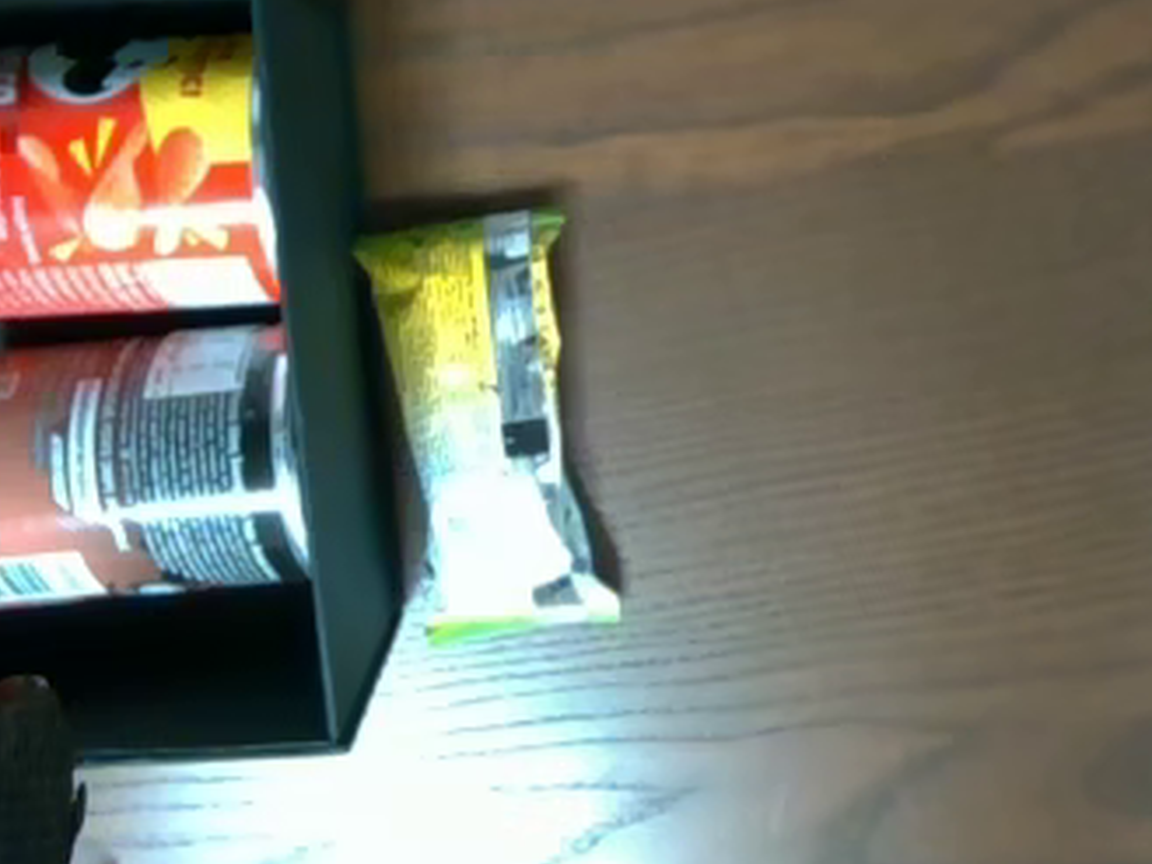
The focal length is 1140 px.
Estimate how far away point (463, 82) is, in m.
0.318
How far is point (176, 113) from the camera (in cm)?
25.3
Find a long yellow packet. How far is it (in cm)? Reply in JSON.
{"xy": [456, 274], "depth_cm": 30.6}
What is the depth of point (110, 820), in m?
0.354
